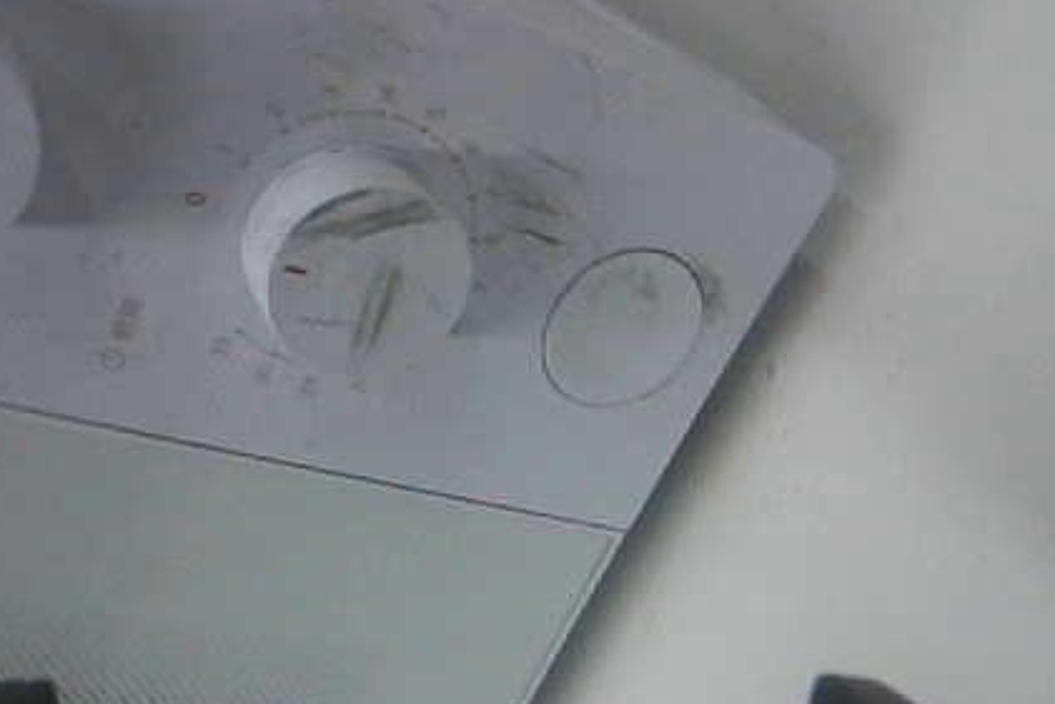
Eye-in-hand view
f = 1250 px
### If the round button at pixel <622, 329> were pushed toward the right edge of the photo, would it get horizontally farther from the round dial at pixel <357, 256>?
yes

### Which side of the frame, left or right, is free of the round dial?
right

